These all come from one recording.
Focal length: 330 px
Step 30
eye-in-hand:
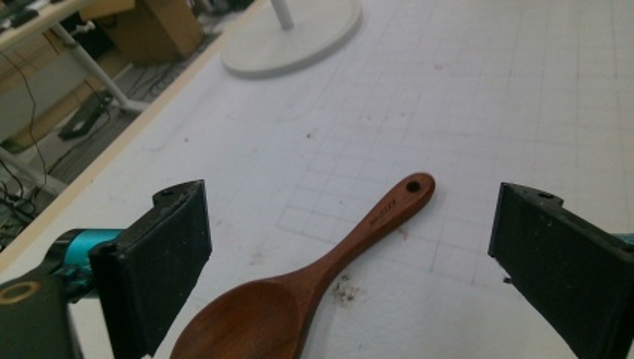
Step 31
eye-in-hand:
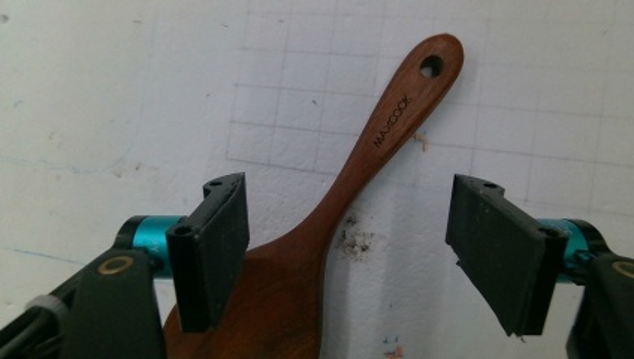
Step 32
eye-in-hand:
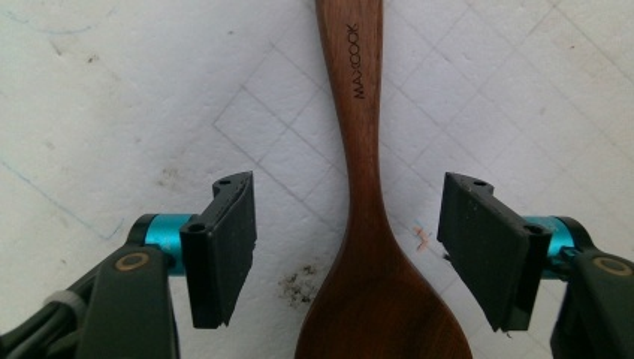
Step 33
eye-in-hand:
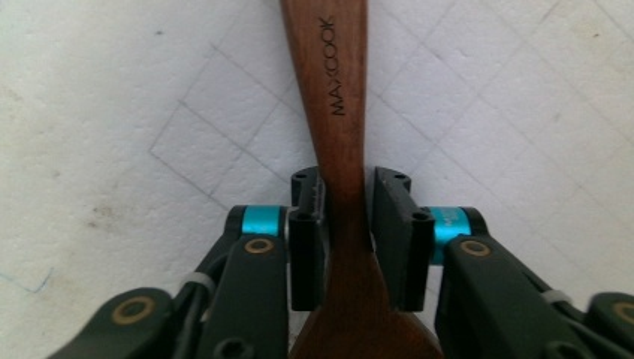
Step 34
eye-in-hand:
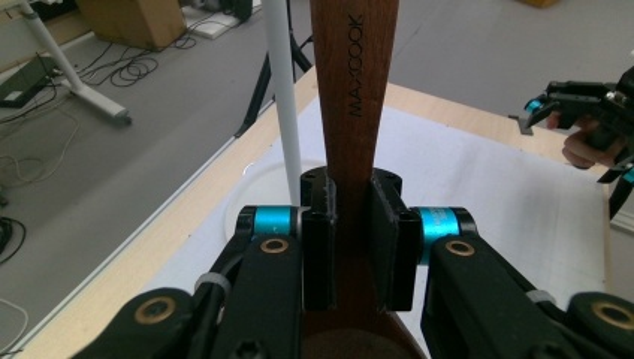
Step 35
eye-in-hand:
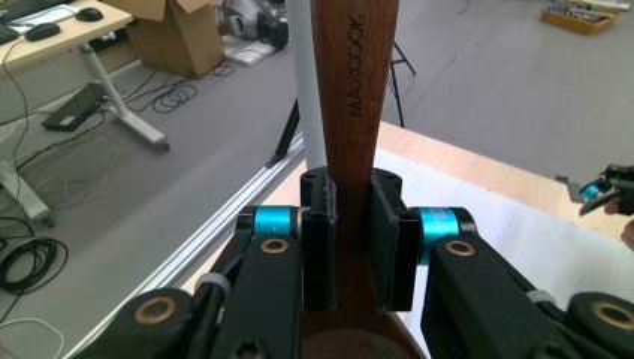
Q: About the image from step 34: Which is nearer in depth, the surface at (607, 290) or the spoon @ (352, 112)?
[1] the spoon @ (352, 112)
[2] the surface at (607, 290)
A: [1]
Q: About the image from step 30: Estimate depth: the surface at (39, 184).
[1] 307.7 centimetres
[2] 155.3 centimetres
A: [2]
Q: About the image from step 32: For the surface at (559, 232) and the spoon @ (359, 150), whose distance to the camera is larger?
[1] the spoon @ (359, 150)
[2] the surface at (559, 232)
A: [1]
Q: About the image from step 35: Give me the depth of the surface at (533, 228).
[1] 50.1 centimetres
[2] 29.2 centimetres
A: [1]
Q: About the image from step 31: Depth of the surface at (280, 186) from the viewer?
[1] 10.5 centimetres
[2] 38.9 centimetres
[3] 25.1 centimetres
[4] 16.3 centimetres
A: [4]
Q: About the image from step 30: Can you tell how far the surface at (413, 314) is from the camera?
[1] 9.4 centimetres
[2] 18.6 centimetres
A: [2]
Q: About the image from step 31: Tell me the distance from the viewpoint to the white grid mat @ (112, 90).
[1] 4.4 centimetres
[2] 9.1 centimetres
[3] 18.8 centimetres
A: [3]
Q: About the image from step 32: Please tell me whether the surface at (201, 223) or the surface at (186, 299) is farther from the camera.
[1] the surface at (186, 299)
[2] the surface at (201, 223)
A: [1]
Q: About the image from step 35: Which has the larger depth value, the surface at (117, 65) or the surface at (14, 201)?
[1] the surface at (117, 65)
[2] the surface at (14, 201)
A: [1]
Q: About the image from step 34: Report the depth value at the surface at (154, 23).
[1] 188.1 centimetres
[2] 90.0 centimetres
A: [1]
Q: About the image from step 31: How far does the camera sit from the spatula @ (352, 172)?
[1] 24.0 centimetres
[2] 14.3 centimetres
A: [2]
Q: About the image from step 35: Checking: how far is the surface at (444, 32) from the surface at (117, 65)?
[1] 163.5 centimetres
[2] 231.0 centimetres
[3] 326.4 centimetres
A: [2]
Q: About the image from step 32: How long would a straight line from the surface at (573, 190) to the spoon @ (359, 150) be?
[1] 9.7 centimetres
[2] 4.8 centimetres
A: [1]
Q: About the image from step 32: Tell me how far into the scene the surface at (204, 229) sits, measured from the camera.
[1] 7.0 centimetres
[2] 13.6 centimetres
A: [1]
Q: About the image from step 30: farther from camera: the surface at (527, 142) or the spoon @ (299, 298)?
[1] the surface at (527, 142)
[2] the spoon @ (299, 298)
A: [1]
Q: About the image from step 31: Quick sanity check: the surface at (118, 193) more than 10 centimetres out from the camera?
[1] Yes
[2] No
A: [1]
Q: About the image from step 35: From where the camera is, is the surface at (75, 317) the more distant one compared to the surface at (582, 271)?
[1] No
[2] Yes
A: [2]
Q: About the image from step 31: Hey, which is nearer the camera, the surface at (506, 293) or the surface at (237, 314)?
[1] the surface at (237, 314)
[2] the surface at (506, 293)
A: [2]
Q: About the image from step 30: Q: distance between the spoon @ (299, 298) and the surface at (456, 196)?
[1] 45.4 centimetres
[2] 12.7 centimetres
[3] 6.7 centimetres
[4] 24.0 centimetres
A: [2]
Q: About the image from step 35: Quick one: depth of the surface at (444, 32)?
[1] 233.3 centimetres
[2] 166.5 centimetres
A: [1]
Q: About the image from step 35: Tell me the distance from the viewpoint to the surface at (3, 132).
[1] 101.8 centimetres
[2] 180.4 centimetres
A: [2]
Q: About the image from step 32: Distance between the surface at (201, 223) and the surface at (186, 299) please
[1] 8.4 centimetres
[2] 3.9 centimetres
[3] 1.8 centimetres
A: [1]
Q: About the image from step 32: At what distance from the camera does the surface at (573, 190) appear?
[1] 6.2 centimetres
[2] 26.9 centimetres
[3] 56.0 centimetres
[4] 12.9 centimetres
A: [4]
